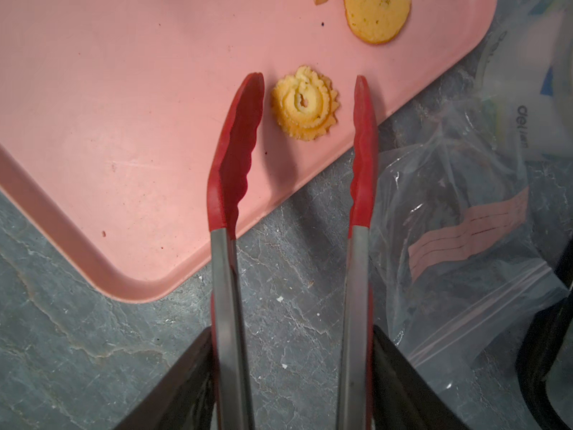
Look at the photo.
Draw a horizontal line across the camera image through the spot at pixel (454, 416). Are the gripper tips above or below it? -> above
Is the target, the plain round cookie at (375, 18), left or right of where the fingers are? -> right
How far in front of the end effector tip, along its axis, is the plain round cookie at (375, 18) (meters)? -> 0.117 m
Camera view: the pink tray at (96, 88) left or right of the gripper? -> left
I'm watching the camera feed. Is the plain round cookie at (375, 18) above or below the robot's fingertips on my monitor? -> above
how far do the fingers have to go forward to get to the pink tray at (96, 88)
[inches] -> 3.7 in
